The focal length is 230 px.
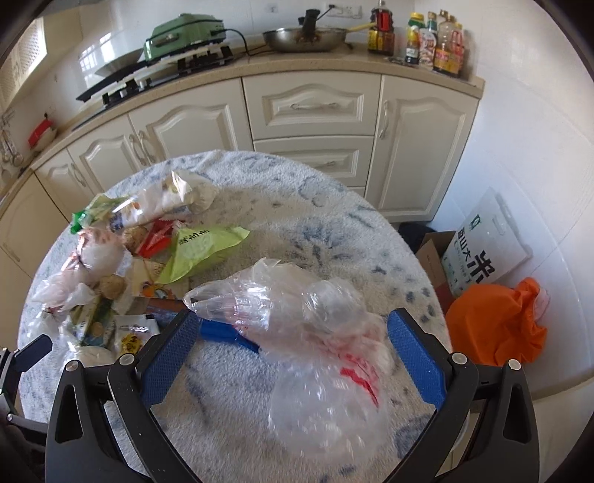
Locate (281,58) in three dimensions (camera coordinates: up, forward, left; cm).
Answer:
(50.1, 47.1, 2.7)

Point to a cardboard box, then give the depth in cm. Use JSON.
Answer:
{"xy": [434, 256], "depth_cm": 73.3}

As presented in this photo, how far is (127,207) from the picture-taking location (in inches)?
7.08

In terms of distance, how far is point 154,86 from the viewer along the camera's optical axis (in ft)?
1.676

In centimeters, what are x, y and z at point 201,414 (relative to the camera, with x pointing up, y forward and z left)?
(-11.4, 11.4, 6.1)

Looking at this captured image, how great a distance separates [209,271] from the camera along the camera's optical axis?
0.182m

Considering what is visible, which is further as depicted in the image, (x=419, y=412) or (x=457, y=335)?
(x=457, y=335)

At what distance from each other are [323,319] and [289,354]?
1.01 inches

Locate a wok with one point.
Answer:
(304, 37)

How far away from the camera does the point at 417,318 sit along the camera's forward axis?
0.476ft

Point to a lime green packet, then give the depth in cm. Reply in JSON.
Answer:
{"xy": [200, 246], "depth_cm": 15.6}

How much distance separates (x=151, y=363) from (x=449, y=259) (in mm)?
856

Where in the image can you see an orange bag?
[498, 323]

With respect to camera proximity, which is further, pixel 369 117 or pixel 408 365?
pixel 369 117

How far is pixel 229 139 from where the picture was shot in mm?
636

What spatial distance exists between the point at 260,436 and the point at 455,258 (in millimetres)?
781

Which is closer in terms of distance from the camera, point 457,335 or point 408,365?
point 408,365

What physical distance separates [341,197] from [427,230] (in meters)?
0.912

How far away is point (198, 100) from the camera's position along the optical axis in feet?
1.700

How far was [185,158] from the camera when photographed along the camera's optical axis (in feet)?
1.001

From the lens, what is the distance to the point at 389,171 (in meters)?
0.754

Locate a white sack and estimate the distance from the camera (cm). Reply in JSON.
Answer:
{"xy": [482, 245], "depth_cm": 50.7}
